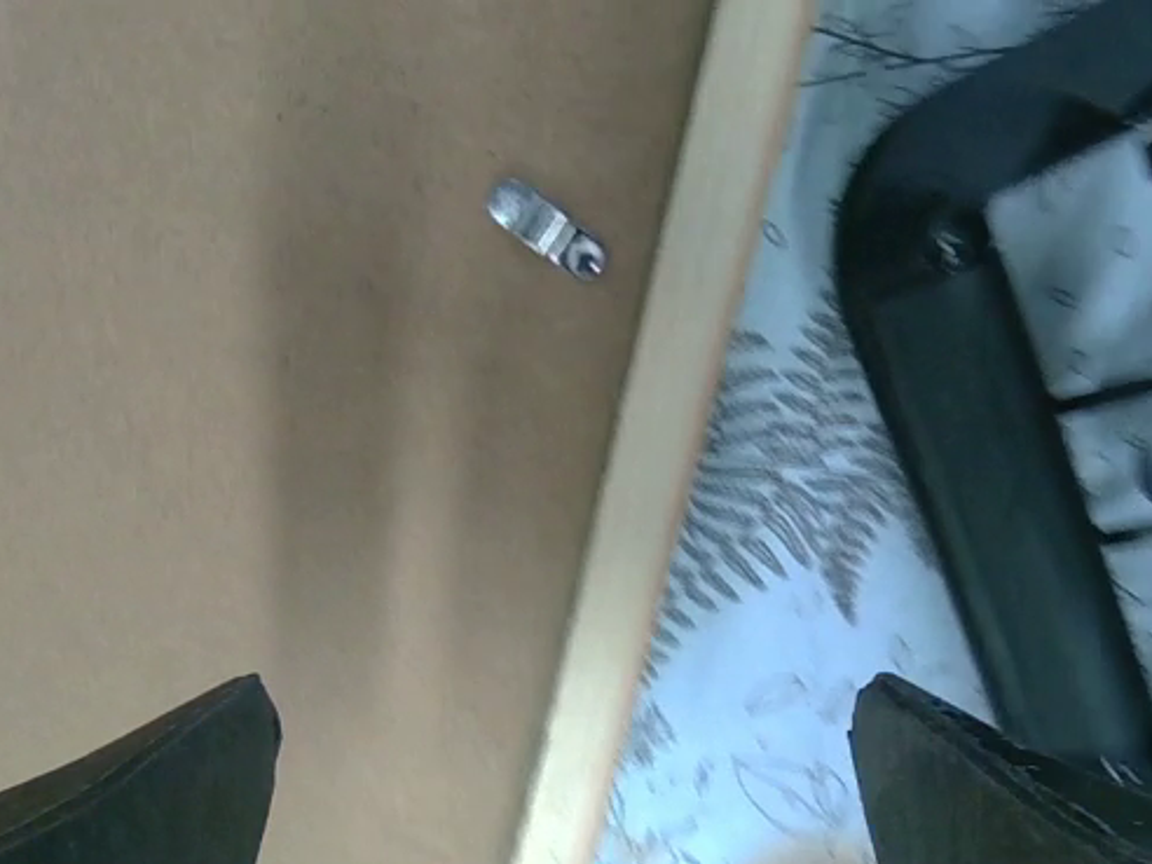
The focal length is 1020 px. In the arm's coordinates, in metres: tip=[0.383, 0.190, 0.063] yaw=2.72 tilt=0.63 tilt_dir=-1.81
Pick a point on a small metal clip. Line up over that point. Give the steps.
Small metal clip: at (525, 211)
Going straight down, the gripper lands at: (598, 602)
Error right in the image ≈ -0.013 m
Error up in the image ≈ 0.072 m
Image right, in the arm's axes = (cos(yaw), sin(yaw)) = (cos(2.72), sin(2.72)) = (-0.912, 0.409)
Image up, in the arm's axes = (-sin(yaw), cos(yaw)) = (-0.409, -0.912)
Move = error right × image right + error up × image up = -0.013 × (-0.912, 0.409) + 0.072 × (-0.409, -0.912) = (-0.018, -0.071) m
Goal = tip + move = (0.383, 0.190) + (-0.018, -0.071) = (0.365, 0.119) m
Distance to move = √((-0.018)² + (-0.071)²) = 0.073 m
Lined up before moving (within 0.02 m)? 0.073 ≥ 0.02, so no
